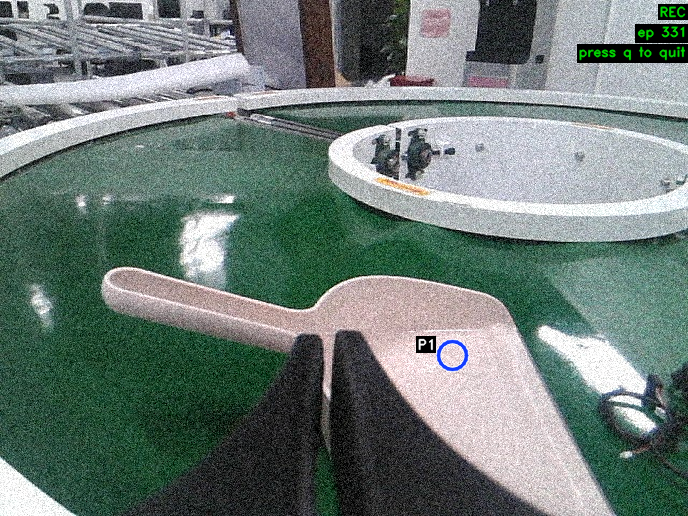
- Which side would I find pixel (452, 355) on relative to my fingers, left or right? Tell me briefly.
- Pixel (452, 355)? right.
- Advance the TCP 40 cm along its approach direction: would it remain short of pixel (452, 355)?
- No
